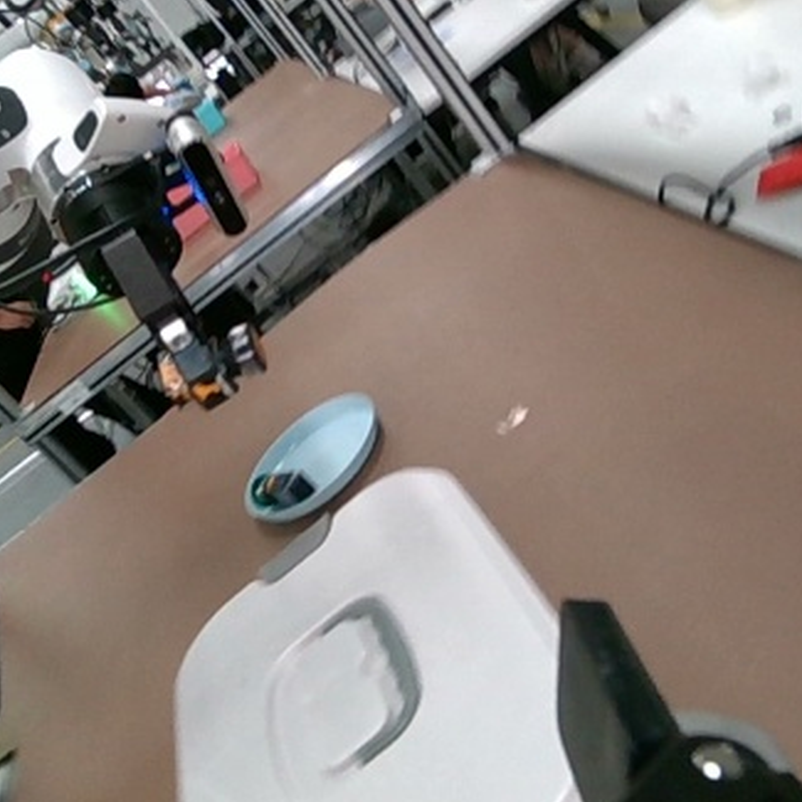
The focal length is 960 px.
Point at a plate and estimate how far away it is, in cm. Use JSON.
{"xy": [312, 462], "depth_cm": 110.3}
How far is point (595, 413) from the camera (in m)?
0.85
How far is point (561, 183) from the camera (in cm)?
131.5
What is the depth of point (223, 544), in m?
1.09
